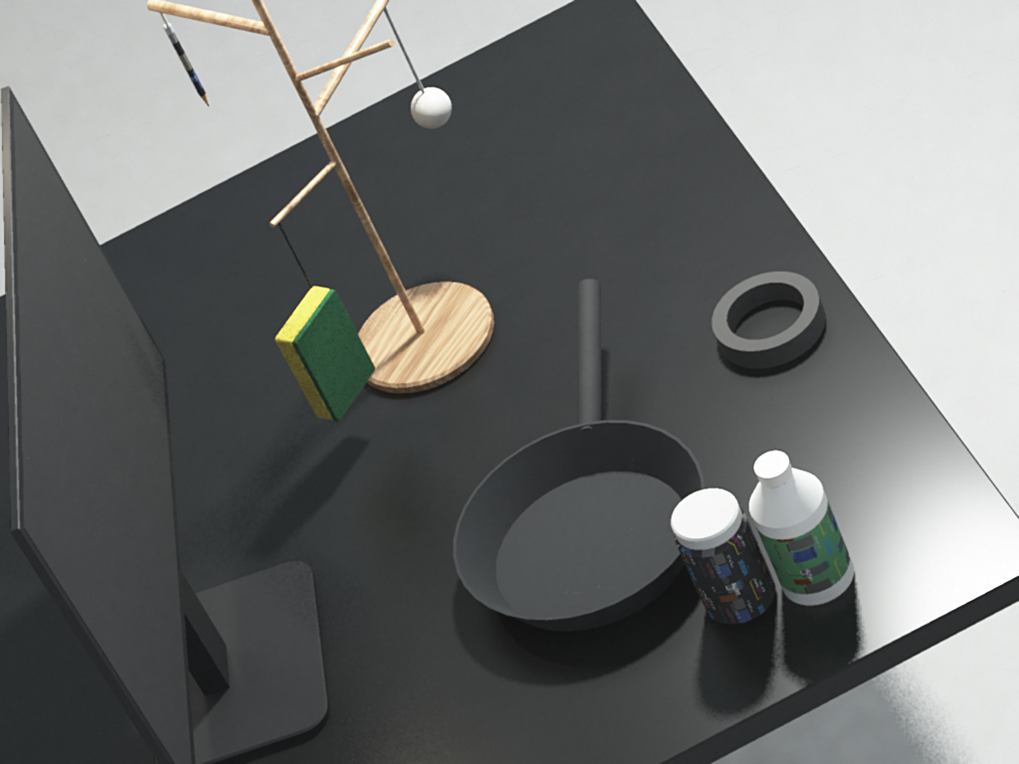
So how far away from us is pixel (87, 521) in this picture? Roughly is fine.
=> 2.8 m.
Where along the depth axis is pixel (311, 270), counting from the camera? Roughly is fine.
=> 3.6 m.
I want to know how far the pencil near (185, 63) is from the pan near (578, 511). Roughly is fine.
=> 0.6 m.
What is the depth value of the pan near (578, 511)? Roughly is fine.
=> 3.2 m.
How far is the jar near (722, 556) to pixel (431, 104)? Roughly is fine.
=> 0.6 m.
